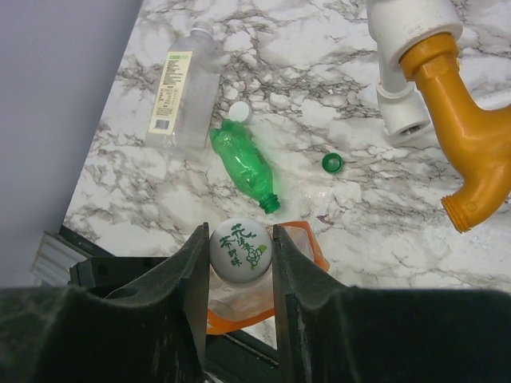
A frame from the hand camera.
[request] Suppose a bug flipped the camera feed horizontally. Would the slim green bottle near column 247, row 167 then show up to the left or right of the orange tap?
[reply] right
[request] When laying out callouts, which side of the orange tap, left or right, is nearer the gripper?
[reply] left
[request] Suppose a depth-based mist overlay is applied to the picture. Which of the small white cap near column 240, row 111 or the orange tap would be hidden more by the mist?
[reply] the small white cap
